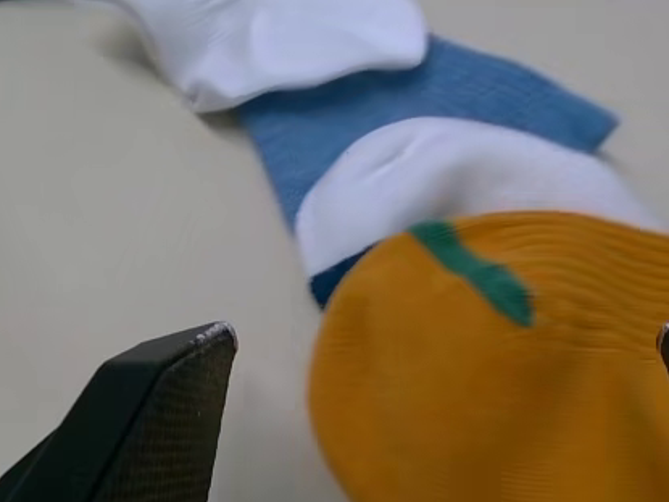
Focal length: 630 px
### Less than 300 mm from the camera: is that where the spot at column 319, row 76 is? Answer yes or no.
yes

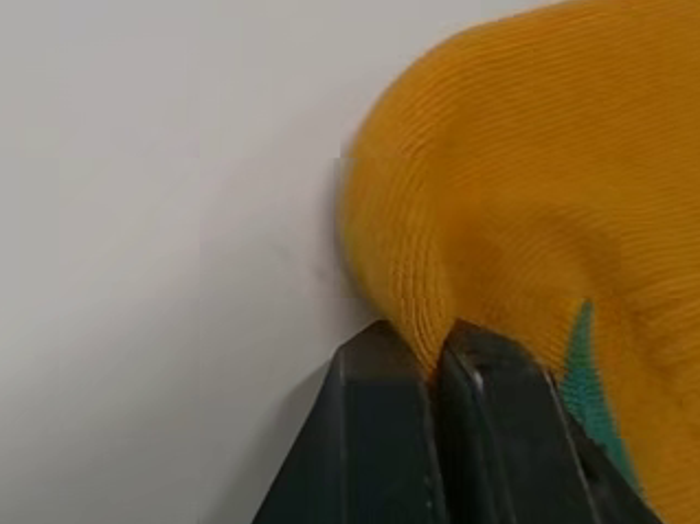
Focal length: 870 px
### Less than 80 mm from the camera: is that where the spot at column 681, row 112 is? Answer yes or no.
no

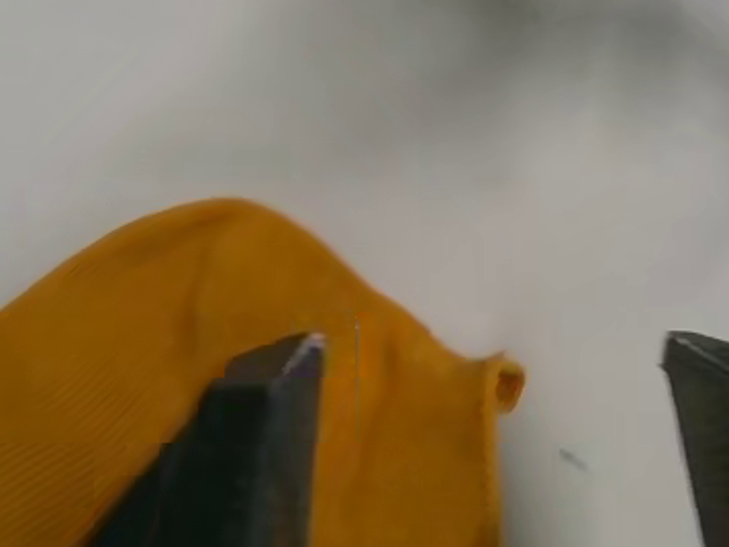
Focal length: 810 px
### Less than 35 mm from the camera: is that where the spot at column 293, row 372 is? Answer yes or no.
no

